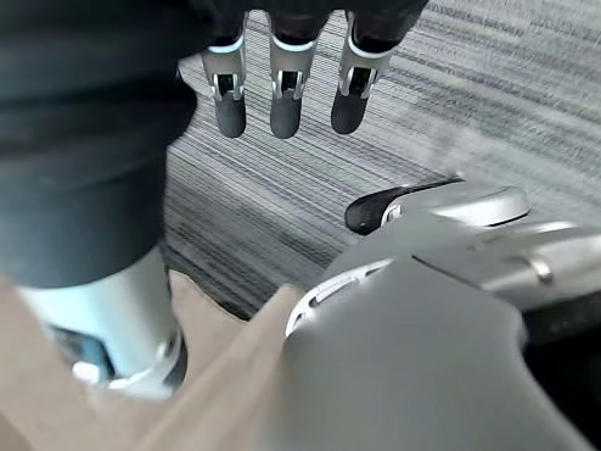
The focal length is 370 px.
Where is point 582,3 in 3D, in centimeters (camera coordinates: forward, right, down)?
(51.0, 36.7, -29.1)

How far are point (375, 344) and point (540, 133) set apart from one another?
53.2 centimetres

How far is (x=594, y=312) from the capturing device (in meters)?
0.11

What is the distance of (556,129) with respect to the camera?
52.4 centimetres

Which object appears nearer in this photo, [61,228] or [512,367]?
[61,228]

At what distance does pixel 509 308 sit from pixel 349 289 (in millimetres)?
59

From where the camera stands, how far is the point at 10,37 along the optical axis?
1.48 inches

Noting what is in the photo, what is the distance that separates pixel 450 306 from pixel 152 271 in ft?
0.30

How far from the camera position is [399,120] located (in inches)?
23.55

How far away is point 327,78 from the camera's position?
636 mm

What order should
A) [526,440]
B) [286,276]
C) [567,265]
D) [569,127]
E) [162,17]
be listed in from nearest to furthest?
[162,17], [526,440], [567,265], [569,127], [286,276]

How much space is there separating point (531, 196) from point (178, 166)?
619 mm

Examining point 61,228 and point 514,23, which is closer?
point 61,228

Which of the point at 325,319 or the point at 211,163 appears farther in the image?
the point at 211,163

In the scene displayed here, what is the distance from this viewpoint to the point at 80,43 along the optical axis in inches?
1.64

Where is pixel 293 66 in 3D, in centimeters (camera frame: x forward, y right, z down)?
(15.6, -0.3, -6.8)

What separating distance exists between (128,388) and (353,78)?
0.13m

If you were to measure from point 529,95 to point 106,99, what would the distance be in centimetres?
61.3

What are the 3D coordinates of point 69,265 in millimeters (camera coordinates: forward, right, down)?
(64, -43, 7)

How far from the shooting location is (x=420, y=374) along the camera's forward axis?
0.341ft

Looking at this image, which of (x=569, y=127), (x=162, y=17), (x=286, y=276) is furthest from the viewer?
(x=286, y=276)

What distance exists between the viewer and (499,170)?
546 mm

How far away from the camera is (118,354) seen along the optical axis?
0.270 ft
